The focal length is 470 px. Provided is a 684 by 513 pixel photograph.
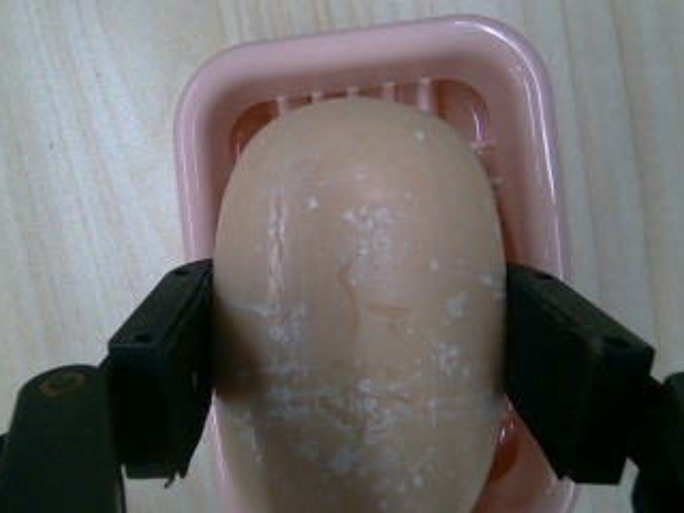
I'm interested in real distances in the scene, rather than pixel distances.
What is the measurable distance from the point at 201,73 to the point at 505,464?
4.18 inches

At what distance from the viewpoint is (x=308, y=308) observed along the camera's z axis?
0.072 m

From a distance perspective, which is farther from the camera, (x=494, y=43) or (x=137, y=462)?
(x=494, y=43)

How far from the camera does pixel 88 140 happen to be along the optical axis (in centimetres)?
13.2

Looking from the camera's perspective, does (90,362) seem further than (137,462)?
Yes

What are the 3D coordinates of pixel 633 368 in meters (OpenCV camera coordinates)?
(0.040, 0.016, 0.067)

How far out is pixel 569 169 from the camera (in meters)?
0.134

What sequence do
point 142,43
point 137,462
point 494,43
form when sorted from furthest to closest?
point 142,43
point 494,43
point 137,462

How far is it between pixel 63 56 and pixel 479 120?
12.0cm

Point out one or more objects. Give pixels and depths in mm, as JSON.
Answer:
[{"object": "beige soap bar", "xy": [360, 311], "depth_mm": 72}]

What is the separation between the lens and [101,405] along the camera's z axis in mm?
58

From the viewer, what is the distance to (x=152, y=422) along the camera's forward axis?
64 mm

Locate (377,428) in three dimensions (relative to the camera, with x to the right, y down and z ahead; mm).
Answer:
(5, 26, 69)

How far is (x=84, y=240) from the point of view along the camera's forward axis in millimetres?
134

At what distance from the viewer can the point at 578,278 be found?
0.136 metres

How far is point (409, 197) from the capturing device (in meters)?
0.074

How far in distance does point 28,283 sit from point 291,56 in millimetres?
106

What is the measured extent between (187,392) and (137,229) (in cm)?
7.9
